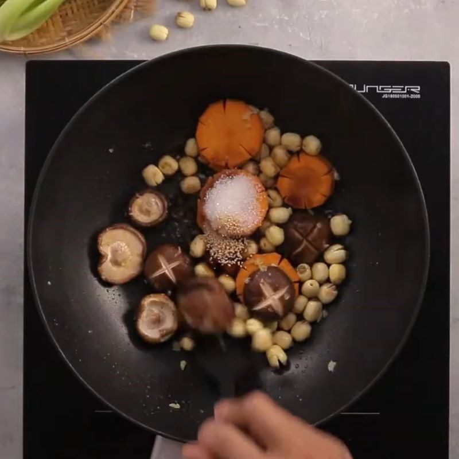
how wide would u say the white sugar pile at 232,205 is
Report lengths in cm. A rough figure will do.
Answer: 4 cm
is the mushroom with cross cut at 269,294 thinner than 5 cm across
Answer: Yes
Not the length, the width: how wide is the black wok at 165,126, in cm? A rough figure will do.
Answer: 30 cm
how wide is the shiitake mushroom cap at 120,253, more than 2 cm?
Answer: Yes
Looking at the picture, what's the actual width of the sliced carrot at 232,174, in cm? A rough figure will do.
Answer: 5 cm
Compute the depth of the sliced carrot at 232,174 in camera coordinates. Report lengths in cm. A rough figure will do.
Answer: 80 cm
